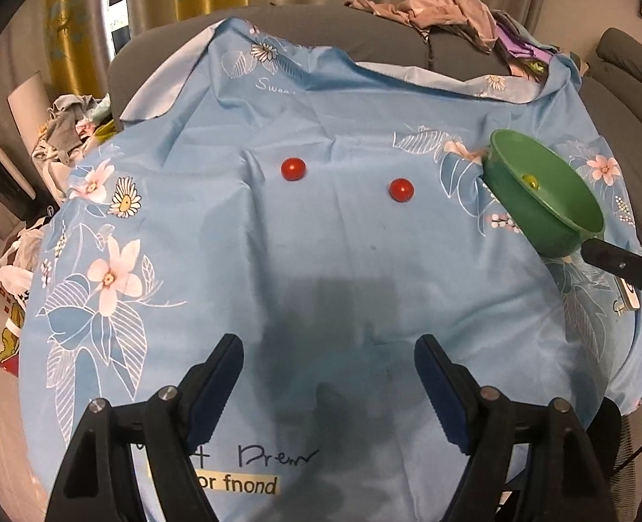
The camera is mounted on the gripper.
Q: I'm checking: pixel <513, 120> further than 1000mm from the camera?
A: no
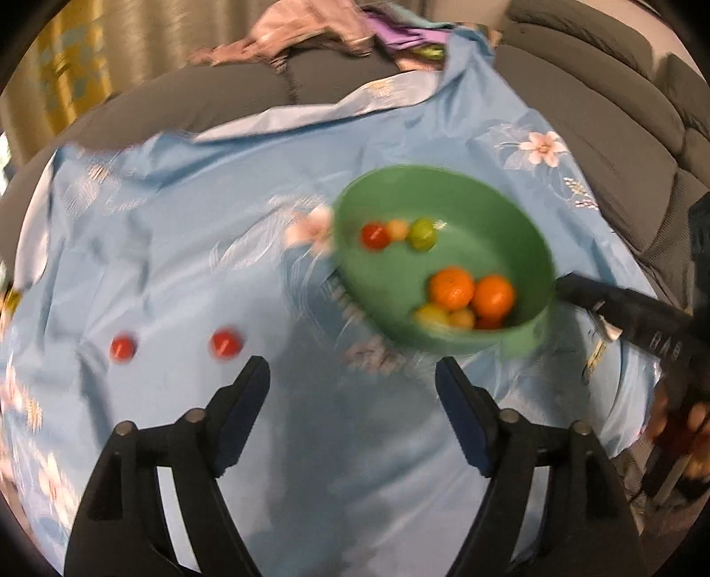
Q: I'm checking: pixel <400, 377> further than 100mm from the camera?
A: yes
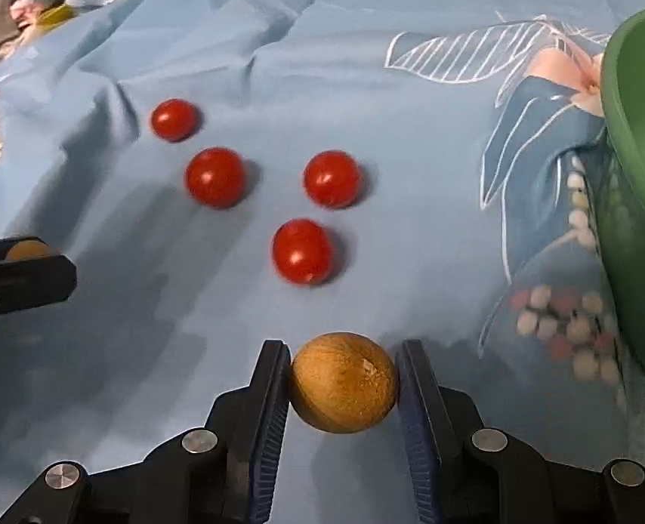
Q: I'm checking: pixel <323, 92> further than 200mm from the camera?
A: yes
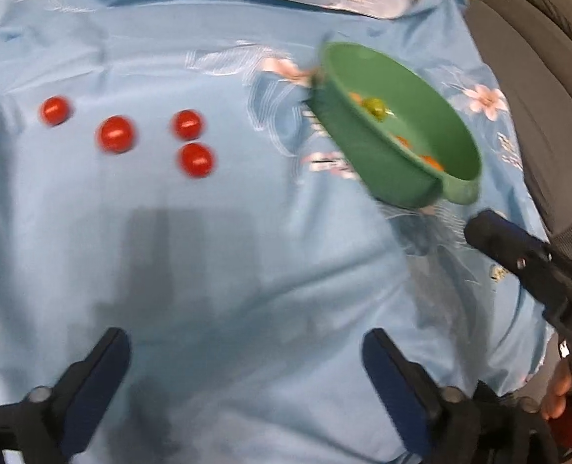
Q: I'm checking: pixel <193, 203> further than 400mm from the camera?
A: no
